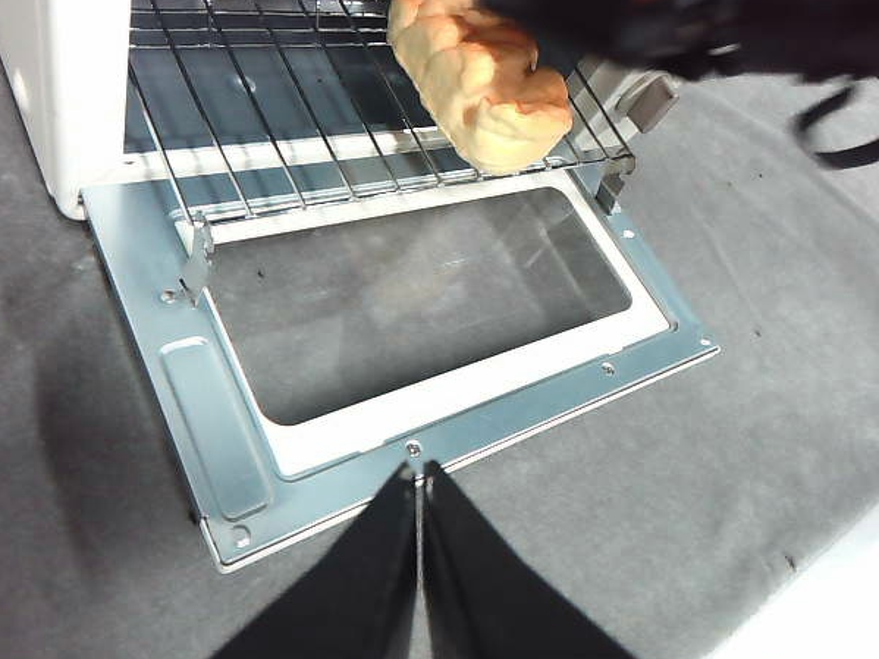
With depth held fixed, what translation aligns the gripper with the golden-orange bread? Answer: Slide 3.2 centimeters right and 5.7 centimeters up.
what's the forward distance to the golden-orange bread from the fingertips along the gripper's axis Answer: Close to 19.0 centimeters.
